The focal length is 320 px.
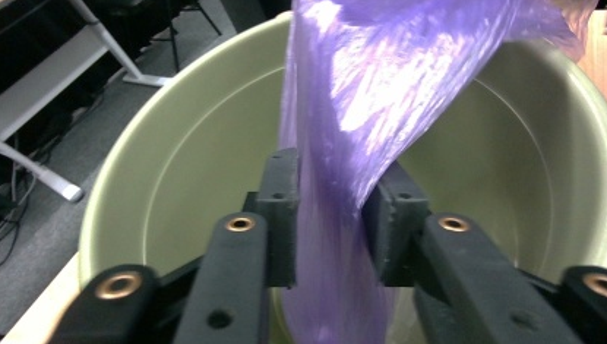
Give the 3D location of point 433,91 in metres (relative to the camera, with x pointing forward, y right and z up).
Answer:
(0.101, 0.041, 0.026)

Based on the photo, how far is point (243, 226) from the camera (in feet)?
0.247

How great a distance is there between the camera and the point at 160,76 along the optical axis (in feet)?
6.134

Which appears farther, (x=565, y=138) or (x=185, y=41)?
(x=185, y=41)

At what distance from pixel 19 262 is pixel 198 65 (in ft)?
5.397

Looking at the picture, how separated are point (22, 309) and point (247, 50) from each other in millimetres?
1520

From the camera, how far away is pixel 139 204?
0.568 ft

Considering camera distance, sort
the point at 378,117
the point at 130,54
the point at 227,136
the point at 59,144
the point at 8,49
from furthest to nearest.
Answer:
1. the point at 130,54
2. the point at 59,144
3. the point at 8,49
4. the point at 227,136
5. the point at 378,117

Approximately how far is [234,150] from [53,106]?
207.4 centimetres

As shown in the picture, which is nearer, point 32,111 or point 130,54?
point 32,111

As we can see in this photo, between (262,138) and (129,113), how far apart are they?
182.2cm

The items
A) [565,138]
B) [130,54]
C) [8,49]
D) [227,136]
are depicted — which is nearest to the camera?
[565,138]

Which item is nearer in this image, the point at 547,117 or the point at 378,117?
the point at 378,117

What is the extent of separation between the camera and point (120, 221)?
0.516 feet

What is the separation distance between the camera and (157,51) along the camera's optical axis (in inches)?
81.43

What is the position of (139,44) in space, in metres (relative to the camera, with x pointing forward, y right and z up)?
(1.991, -1.037, 0.805)

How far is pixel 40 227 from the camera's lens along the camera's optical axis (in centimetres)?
141.0

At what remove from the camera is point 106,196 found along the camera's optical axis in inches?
6.02

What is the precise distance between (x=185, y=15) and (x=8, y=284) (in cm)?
192.4

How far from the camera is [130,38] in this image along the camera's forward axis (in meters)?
1.927

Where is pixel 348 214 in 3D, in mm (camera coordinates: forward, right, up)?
(95, 13, -13)

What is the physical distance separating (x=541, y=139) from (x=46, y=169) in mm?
2037

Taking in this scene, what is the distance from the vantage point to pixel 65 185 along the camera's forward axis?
4.876 ft
